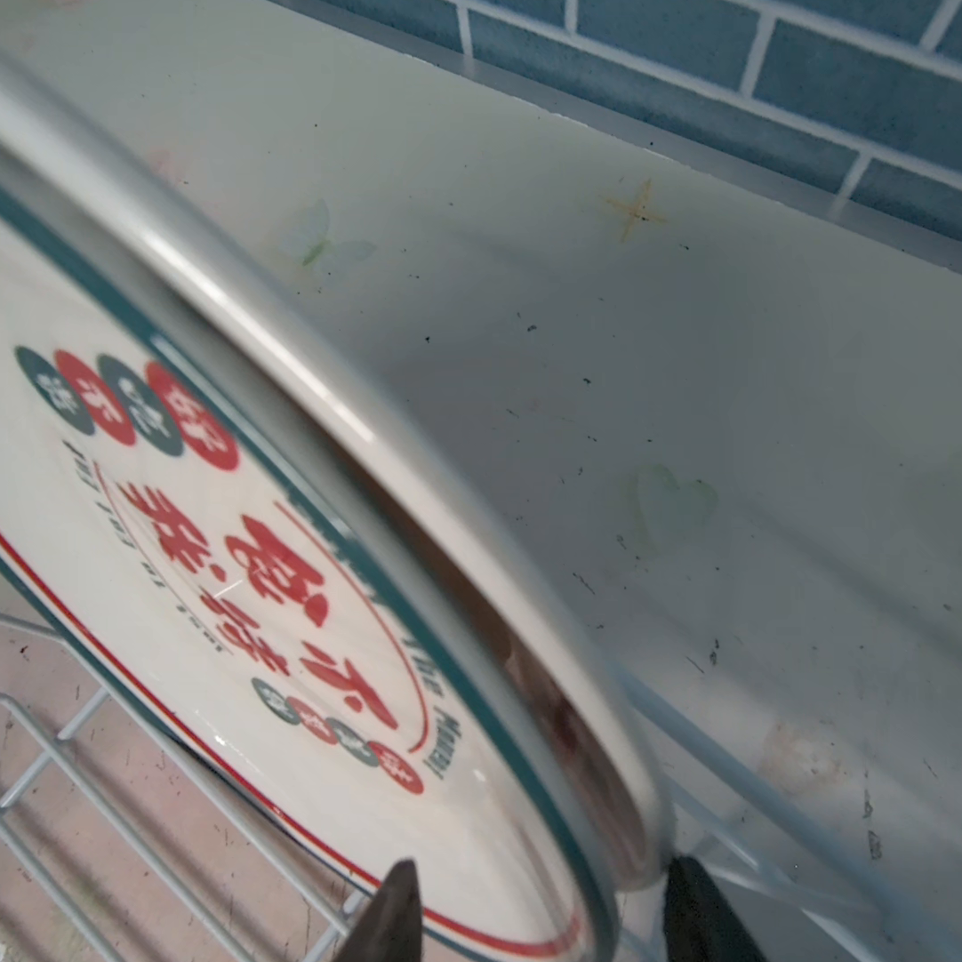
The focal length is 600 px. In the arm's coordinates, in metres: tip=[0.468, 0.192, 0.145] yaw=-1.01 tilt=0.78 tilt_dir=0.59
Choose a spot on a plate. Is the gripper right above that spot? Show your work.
Plate: pixel (179, 479)
Spot straight below the gripper: (536, 812)
Error right in the image ~ -0.052 m
Error up in the image ~ 0.056 m
Image right, in the arm's axes = (cos(yaw), sin(yaw)) = (cos(-1.01), sin(-1.01)) = (0.532, -0.847)
Image up, in the arm's axes = (-sin(yaw), cos(yaw)) = (0.847, 0.532)
Move = error right * image right + error up * image up = -0.052 * (0.532, -0.847) + 0.056 * (0.847, 0.532) = (0.020, 0.074) m
New position = tip + move = (0.468, 0.192) + (0.020, 0.074) = (0.488, 0.266) m
Distance to move = sqrt(0.020**2 + 0.074**2) = 0.077 m
Lined up (within 0.02 m)? 0.077 >= 0.02, so no
